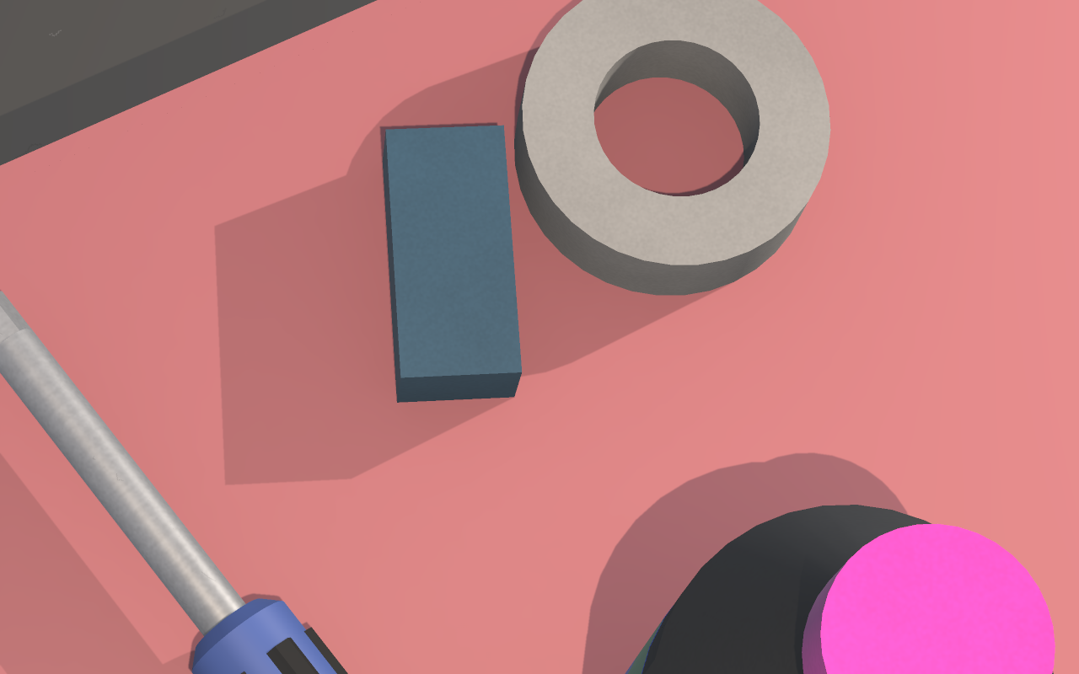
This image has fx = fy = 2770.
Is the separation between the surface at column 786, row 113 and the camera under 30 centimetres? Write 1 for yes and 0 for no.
0

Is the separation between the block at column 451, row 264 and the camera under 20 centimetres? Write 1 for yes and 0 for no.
0

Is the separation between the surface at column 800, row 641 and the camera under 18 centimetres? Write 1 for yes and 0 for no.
0

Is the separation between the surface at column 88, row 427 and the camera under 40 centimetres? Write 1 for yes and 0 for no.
0

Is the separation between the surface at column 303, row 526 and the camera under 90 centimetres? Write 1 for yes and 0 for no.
1

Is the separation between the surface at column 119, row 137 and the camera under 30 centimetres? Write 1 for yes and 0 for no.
0

